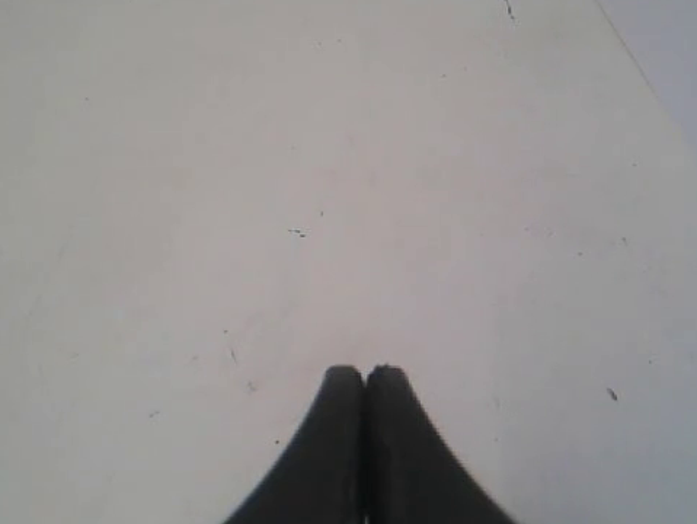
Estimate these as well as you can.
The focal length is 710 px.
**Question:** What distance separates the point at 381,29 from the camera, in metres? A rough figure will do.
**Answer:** around 0.43 metres

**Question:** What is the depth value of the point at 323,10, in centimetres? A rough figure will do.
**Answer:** around 46 centimetres

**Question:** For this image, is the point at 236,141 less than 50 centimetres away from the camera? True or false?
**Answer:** true

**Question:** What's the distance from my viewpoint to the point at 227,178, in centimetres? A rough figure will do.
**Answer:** around 35 centimetres

